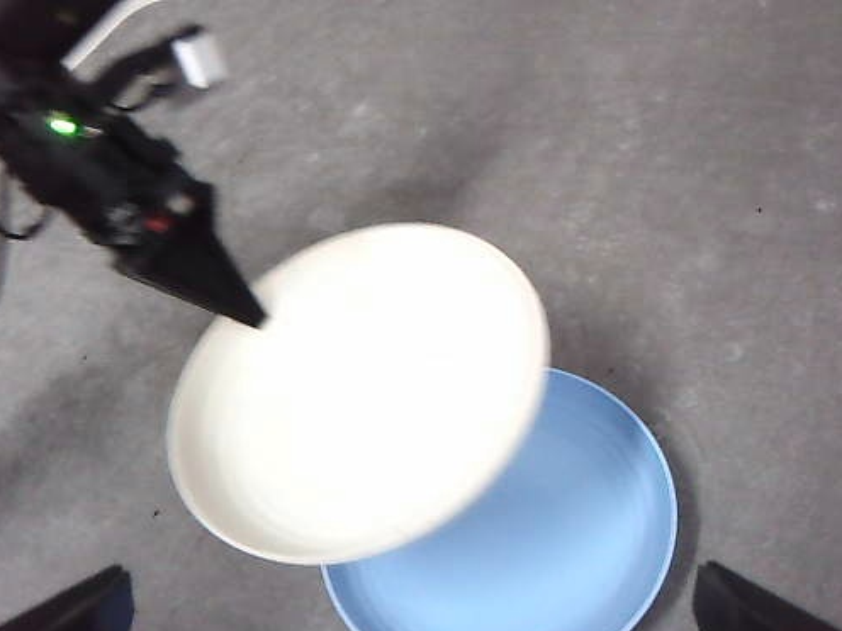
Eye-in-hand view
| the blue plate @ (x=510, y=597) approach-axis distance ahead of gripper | 24.5 cm |
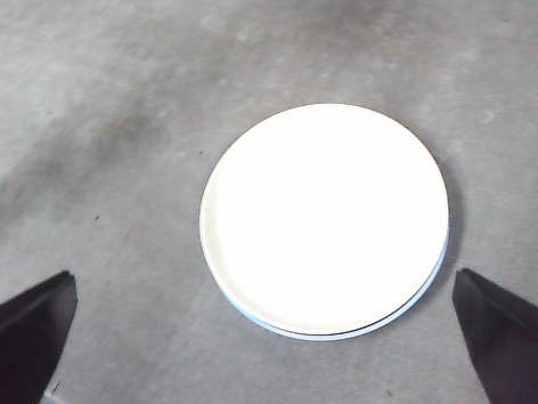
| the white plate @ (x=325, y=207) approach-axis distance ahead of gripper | 30.2 cm |
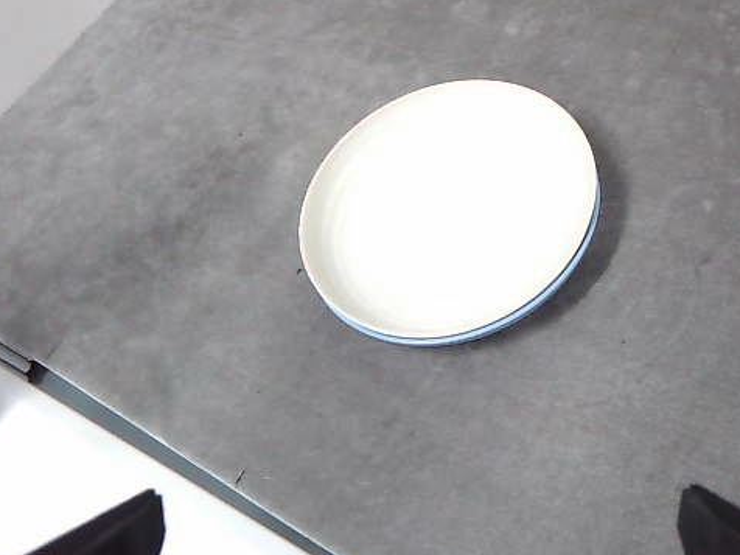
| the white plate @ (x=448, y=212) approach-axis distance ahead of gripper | 38.0 cm |
